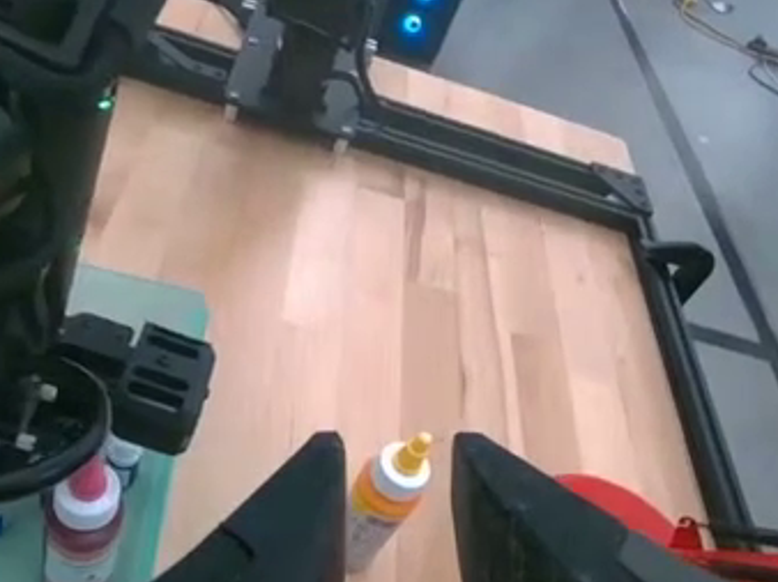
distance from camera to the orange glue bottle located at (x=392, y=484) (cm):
37
